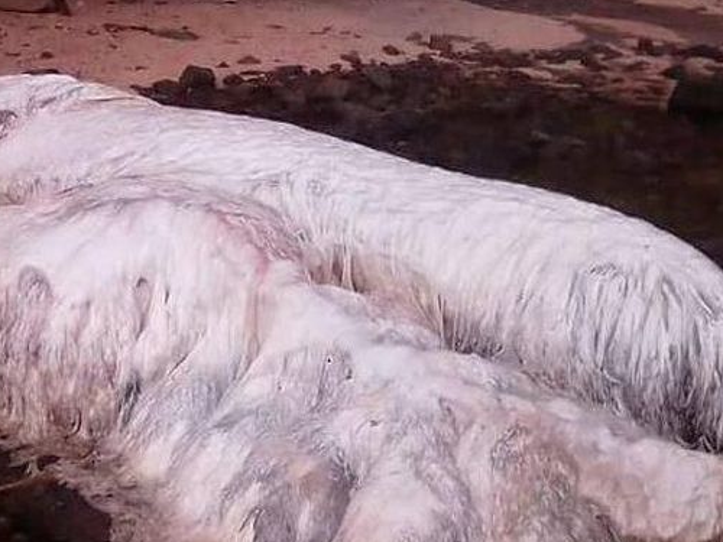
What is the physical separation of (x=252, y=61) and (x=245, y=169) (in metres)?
3.36

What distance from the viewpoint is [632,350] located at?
312 cm

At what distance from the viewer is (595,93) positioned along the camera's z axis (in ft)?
22.7

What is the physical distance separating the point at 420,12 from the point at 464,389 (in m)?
6.38

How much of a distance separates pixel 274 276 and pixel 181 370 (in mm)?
278

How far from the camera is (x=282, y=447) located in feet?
9.40

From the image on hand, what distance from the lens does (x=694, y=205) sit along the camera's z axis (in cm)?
521

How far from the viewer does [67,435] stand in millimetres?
3277

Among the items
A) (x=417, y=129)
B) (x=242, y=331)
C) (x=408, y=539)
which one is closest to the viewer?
(x=408, y=539)

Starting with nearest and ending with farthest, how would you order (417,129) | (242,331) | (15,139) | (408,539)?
(408,539) → (242,331) → (15,139) → (417,129)

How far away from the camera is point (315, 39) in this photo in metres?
7.73

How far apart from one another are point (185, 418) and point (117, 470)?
192mm

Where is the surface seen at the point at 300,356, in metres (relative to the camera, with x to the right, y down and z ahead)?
(-0.12, 0.17, 3.04)

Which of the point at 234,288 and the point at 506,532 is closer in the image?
the point at 506,532

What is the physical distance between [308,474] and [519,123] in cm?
362

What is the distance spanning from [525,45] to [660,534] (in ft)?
18.1

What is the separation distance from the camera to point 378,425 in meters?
2.83

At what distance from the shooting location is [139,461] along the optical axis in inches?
122

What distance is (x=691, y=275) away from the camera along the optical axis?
3207 mm

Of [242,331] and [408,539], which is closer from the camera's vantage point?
[408,539]

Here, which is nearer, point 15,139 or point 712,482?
point 712,482

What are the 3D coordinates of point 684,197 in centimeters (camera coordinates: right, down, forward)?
(112, -26, 530)

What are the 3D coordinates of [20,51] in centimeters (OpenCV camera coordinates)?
(-157, -101, 693)
